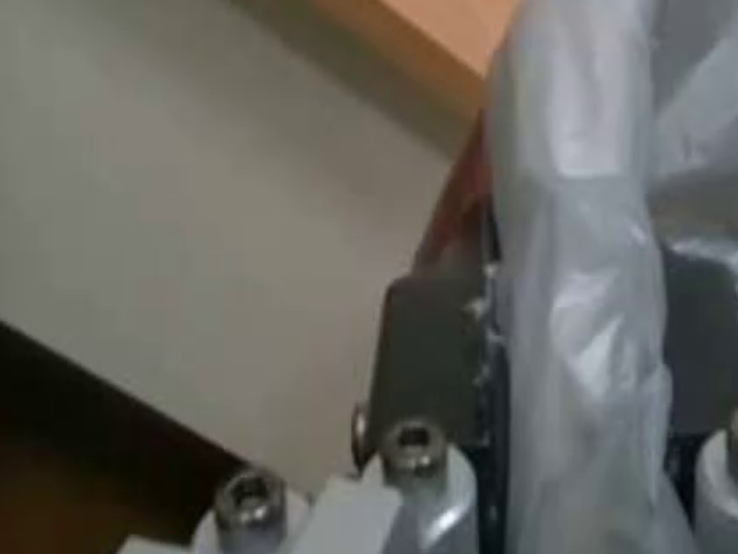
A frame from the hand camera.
Of the pair pixel 352,293 and pixel 31,533, the one farther out is pixel 31,533.
Of the pair pixel 431,162 and pixel 112,448, the one farther out is pixel 112,448.
Along the camera's viewing axis, pixel 211,77 is 322 mm out.
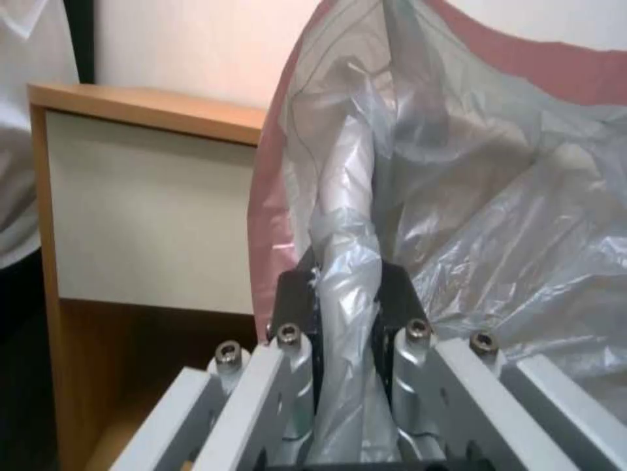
Of the pair pixel 177,365 and pixel 157,110, the one farther out is pixel 177,365.
Of the pair pixel 95,382 and pixel 142,392, the one farther out is pixel 142,392.
Along the camera's viewing axis, pixel 208,72 is 603 mm out.
